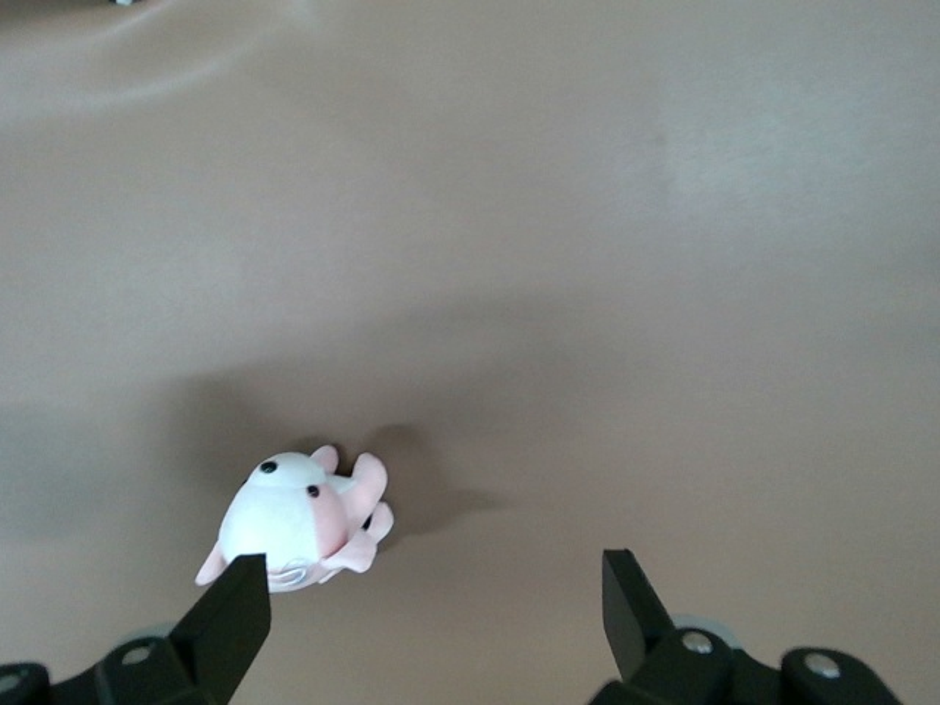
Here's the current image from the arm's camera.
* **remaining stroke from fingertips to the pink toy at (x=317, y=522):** 28.7 centimetres
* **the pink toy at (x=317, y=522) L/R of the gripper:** left
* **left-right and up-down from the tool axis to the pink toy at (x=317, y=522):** 11.3 centimetres left, 11.0 centimetres down
